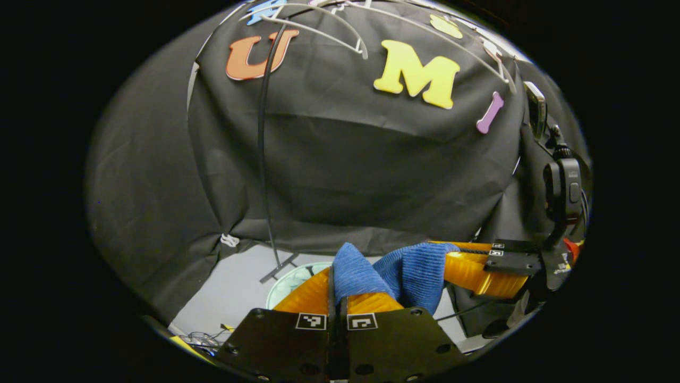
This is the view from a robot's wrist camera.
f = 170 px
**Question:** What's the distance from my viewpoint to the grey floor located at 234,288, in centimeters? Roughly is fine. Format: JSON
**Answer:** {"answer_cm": 68}

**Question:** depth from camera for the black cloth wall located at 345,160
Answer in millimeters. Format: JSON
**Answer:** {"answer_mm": 622}

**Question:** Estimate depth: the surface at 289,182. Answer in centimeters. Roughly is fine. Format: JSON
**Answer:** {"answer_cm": 68}

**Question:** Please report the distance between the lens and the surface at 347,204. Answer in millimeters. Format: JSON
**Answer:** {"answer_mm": 763}

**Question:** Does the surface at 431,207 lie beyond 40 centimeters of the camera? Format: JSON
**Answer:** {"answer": true}

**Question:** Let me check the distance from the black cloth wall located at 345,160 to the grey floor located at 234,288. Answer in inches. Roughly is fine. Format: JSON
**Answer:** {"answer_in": 38}

